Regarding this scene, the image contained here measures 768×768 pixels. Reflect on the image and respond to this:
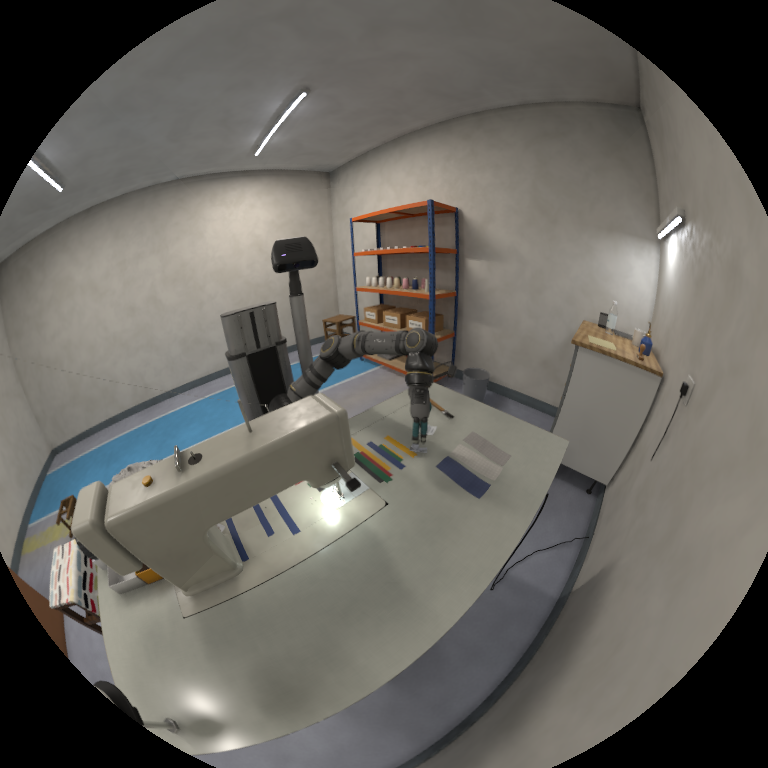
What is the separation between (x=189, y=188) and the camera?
1.695m

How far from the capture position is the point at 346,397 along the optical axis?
232.8 centimetres

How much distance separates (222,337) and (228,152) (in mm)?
2275

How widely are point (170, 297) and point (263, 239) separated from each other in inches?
54.83

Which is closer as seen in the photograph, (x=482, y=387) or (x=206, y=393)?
(x=482, y=387)

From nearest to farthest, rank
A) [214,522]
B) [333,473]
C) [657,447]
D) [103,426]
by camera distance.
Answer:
[214,522], [333,473], [657,447], [103,426]

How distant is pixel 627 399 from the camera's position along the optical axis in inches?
32.42

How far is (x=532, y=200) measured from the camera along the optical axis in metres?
1.326

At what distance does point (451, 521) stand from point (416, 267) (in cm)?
252.3

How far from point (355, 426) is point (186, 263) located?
3.067 m

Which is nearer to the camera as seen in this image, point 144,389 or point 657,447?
point 657,447

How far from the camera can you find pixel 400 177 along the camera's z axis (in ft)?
6.791

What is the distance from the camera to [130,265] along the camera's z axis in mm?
1587

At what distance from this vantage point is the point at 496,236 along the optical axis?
5.558 ft

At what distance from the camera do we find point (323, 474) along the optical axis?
383 mm

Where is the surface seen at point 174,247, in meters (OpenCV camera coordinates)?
(-2.440, -1.590, 1.911)

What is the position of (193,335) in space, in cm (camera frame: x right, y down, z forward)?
(-236.2, -60.1, 247.1)

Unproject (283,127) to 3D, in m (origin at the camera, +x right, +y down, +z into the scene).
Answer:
(-0.931, -2.376, 1.329)

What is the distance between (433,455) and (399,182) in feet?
9.163

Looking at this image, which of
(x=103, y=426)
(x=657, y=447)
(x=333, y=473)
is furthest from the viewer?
(x=103, y=426)

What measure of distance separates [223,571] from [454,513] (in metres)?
0.447

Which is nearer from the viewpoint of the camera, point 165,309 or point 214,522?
point 214,522

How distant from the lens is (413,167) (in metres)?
1.906
